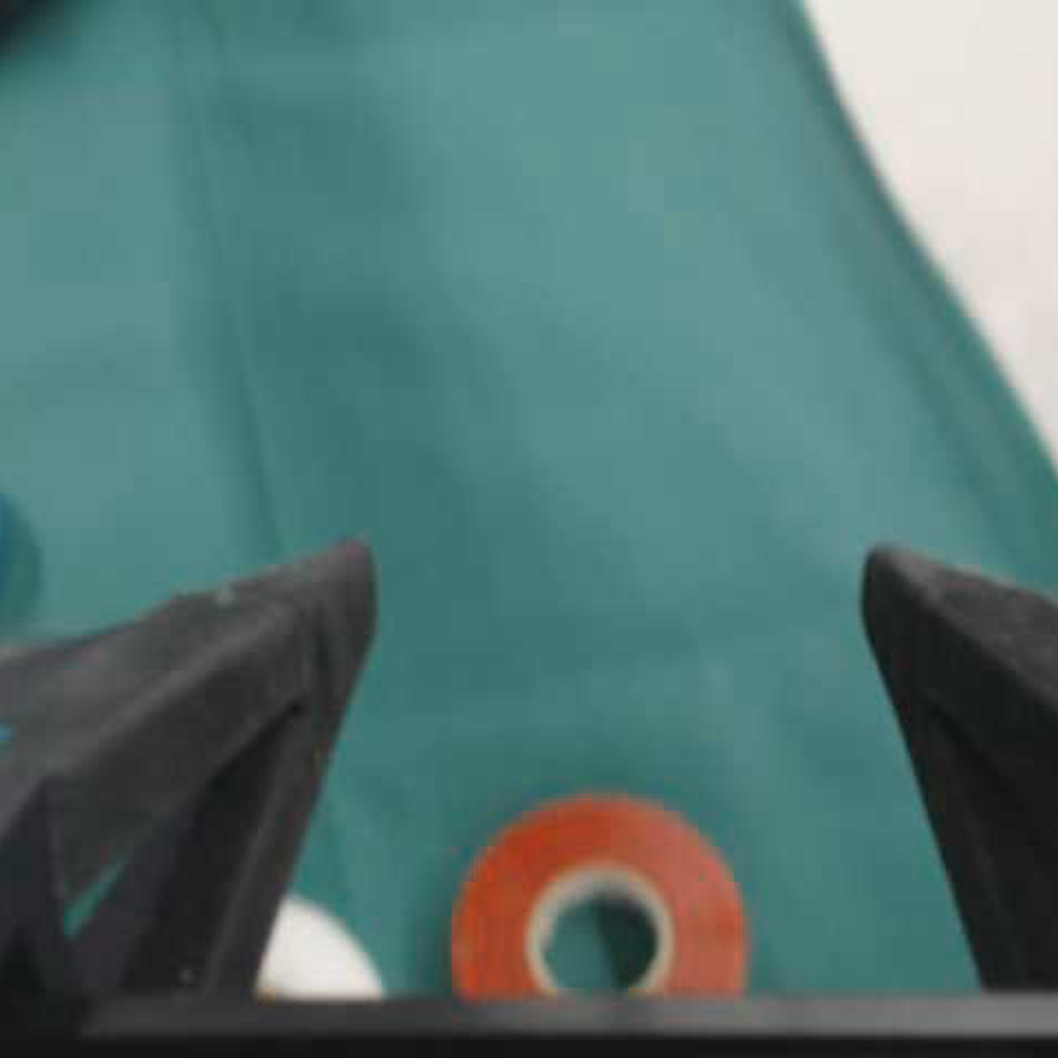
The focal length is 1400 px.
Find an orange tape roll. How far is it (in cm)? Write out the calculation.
Location: (591, 847)
Edge pixels: (460, 898), (738, 895)
Size in pixels = sqrt((738 - 460)^2 + (898 - 895)^2) = 278 px
Physical size: about 7.2 cm
Distance from the camera = focal length * physical size / size in pixels = 1400 * 7.2 / 278 = 36.3 cm
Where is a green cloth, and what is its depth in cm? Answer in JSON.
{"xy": [543, 298], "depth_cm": 47.6}
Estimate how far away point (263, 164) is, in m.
0.500
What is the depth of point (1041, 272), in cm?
50.0
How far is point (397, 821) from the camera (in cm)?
38.9
